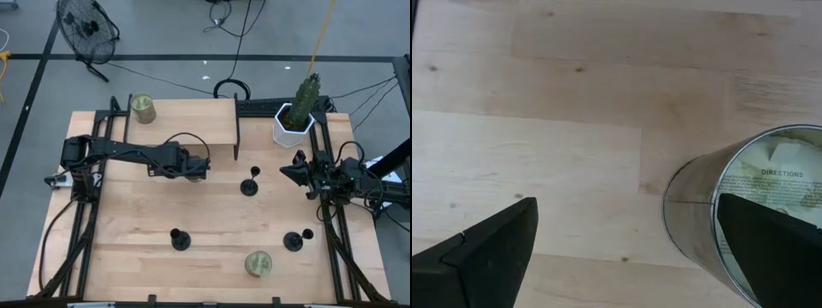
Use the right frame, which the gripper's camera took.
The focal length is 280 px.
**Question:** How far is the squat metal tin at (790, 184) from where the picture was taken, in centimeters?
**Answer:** 12.3

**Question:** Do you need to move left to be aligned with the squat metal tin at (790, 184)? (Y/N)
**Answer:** N

